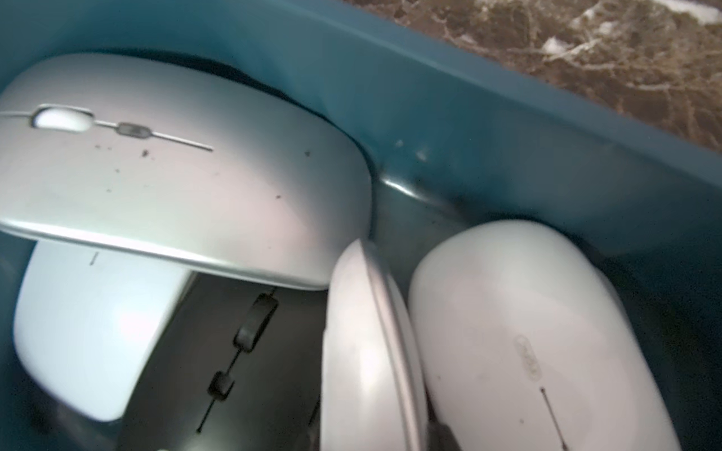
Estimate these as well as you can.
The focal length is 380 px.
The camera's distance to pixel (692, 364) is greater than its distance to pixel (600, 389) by 0.024 m.
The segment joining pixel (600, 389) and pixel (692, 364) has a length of 0.052 m.
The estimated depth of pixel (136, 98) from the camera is 0.106 m.
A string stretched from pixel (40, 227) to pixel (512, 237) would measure 0.123 m.
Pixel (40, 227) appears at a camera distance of 0.093 m.
